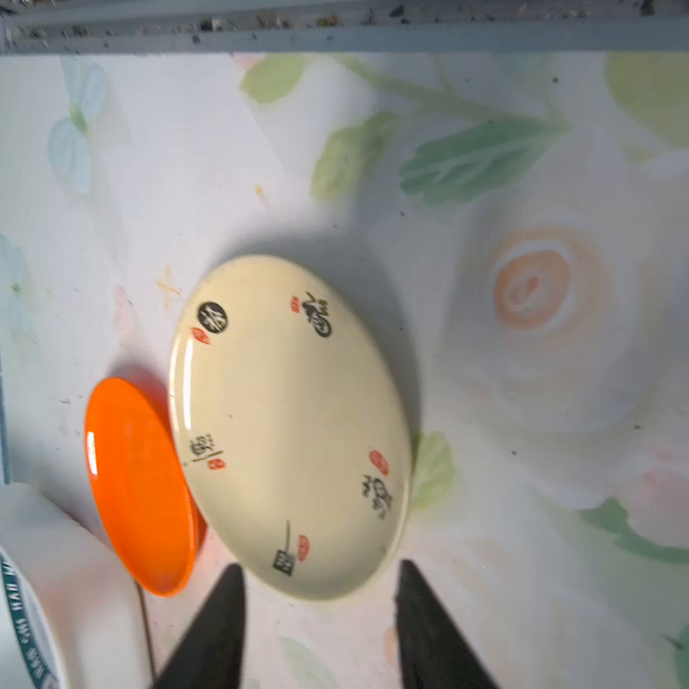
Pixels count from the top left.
Question: Imagine someone sliding the pale yellow plate seen at 288,417 over to the plain round orange plate seen at 135,472. Right or left, in the image? Return JSON.
Answer: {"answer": "left"}

Question: Seen from the camera, does the plain round orange plate seen at 135,472 have to move closer or farther to get over to the pale yellow plate seen at 288,417? Return JSON.
Answer: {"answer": "closer"}

